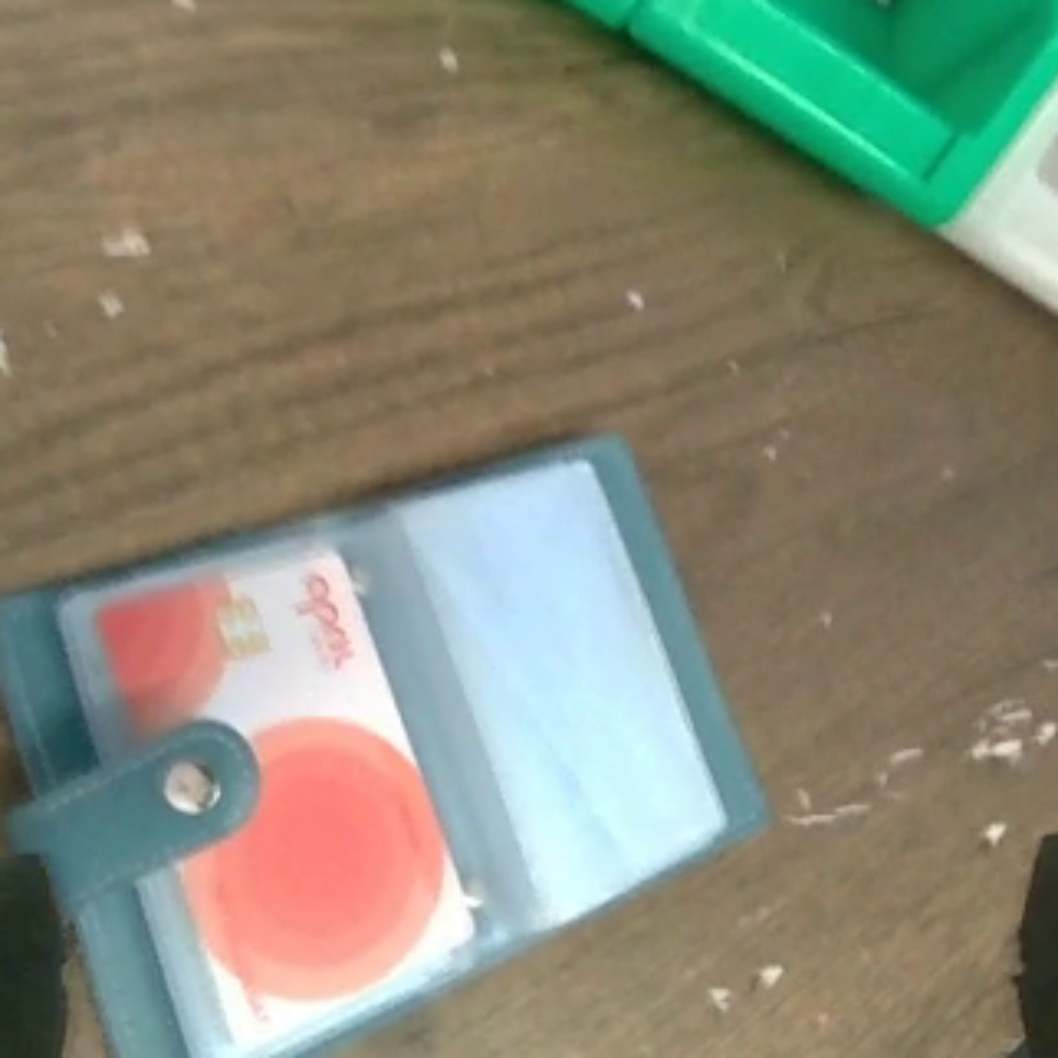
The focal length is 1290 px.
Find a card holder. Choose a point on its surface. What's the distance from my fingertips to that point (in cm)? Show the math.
Where the fingertips would meet: at (543, 927), depth ≈ 9.5 cm
Card holder: at (343, 757), depth ≈ 26.5 cm
Forward = object depth − fingertip depth = 26.5 − 9.5 = 17.0 cm
Right of the fingertips ≈ -4.0 cm
Down from the fingertips ≈ 2.7 cm
Distance = √(forward² + right² + down²) = √(17.0² + (-4.0)² + 2.7²) = 17.7 cm
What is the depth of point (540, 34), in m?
0.386
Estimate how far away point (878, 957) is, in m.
0.328
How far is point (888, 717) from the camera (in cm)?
35.8
